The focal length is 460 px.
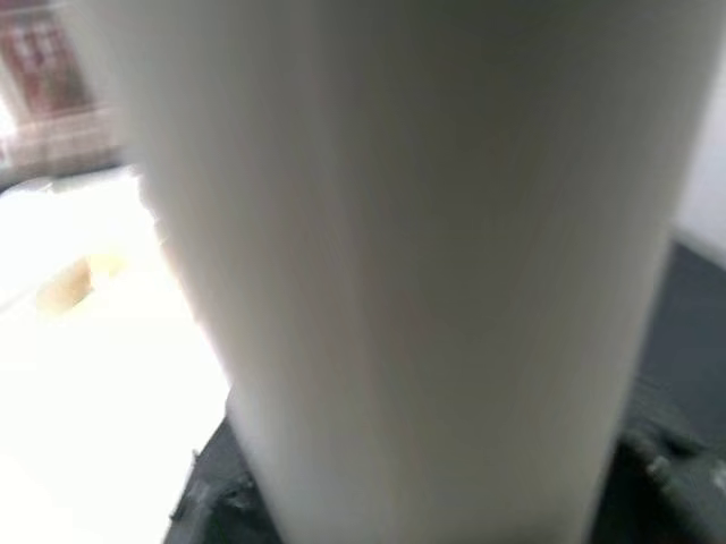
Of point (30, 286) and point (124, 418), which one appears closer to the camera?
point (124, 418)

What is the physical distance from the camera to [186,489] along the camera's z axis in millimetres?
67

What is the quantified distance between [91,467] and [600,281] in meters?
0.21

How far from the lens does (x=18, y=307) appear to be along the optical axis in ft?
0.93

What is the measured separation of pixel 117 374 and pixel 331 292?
229 mm

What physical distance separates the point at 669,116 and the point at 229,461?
0.07m

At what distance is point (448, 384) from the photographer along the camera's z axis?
0.05 m

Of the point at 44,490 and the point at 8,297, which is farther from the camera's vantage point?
the point at 8,297

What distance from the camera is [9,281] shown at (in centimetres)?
30.4

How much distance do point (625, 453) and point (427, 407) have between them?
29 millimetres

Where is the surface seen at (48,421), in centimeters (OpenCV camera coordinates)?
(-14.7, 7.3, 21.4)

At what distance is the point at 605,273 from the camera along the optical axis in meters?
0.05

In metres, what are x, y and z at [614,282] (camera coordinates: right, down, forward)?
(0.029, 0.002, 0.053)

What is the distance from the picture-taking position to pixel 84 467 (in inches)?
7.56

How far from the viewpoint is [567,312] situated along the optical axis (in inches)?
2.03

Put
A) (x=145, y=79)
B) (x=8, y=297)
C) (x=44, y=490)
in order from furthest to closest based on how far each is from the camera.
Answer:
(x=8, y=297)
(x=44, y=490)
(x=145, y=79)

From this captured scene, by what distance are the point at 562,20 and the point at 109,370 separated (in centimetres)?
25.9

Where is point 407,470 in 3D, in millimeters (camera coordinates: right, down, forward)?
(6, 27, 61)

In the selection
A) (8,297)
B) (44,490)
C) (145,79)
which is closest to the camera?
(145,79)

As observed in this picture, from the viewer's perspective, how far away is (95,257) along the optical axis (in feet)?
1.01

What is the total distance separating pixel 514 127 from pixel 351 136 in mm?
15

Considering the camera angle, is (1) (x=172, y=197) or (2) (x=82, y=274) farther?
(2) (x=82, y=274)

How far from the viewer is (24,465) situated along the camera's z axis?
197 mm
